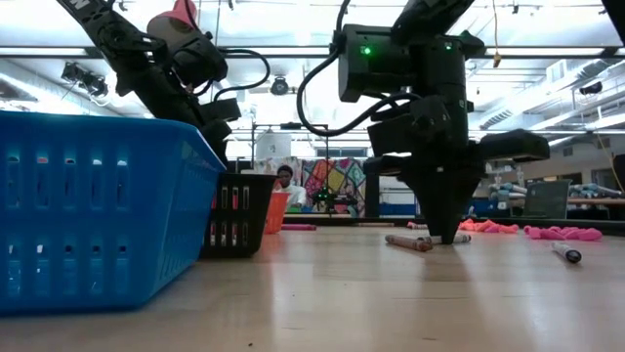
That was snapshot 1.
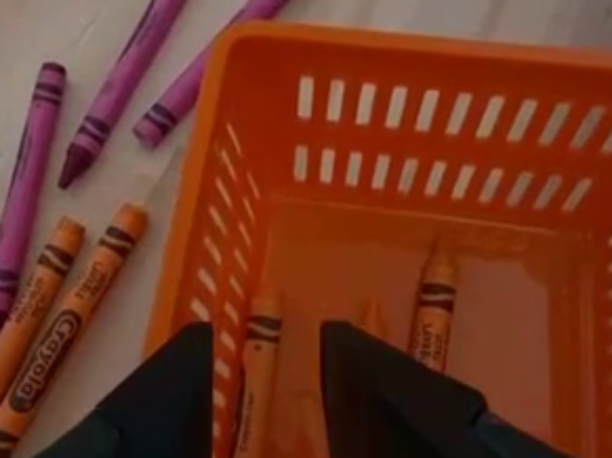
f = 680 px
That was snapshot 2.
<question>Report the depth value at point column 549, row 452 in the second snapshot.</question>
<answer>About 69mm.</answer>
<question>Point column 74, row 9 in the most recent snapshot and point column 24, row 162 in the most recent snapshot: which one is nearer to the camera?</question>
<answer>Point column 24, row 162 in the most recent snapshot is closer to the camera.</answer>
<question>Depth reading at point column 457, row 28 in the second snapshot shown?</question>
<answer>It's roughly 221mm from the lens.</answer>
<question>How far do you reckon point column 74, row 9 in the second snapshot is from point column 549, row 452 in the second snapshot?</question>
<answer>Estimated: 205mm.</answer>
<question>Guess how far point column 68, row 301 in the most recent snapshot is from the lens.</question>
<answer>175mm from the camera.</answer>
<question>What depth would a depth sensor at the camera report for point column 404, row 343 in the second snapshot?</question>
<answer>Looks like 178mm.</answer>
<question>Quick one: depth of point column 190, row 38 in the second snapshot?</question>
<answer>I'd estimate 217mm.</answer>
